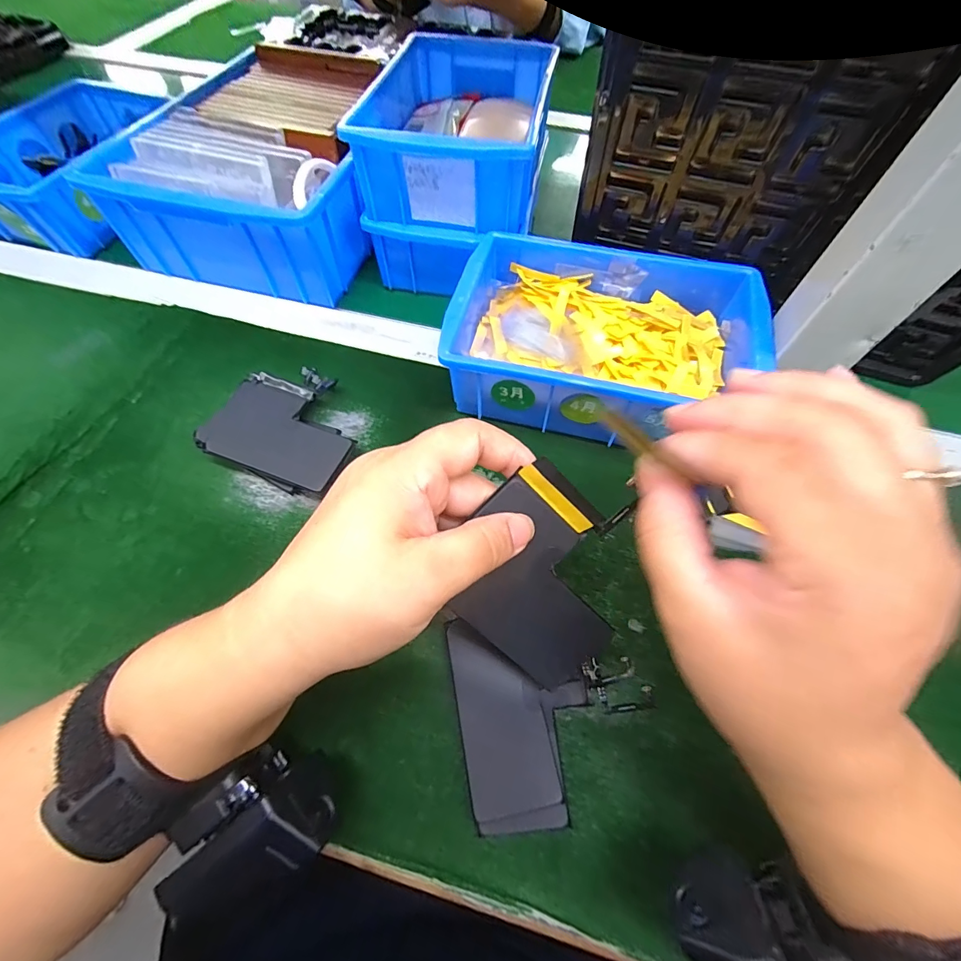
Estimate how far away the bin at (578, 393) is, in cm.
29.7
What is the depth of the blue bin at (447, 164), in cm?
34.3
